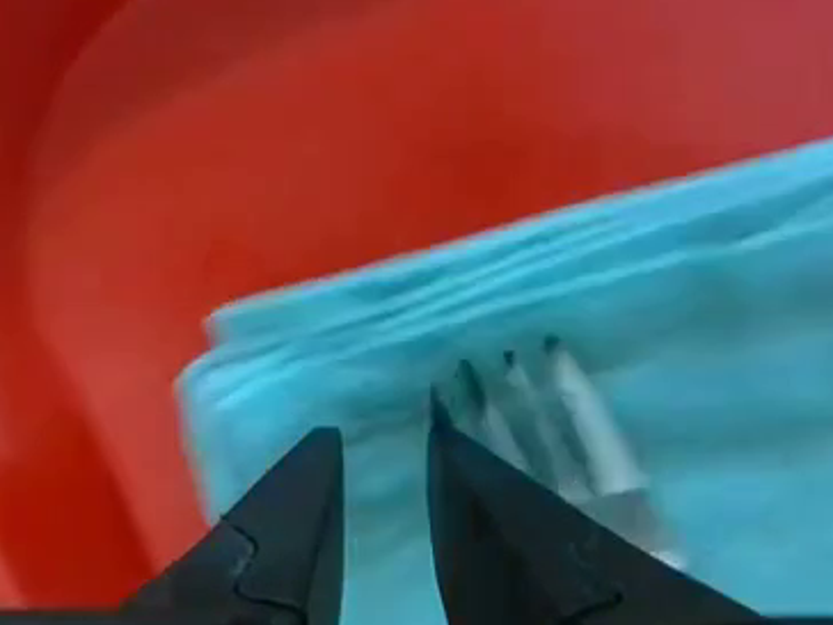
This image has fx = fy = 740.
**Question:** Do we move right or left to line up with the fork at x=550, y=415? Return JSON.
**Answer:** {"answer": "right"}

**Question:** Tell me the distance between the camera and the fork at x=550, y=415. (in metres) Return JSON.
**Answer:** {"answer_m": 0.111}

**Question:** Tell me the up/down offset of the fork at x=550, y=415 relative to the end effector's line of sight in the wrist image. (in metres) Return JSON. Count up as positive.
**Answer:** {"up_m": 0.006}

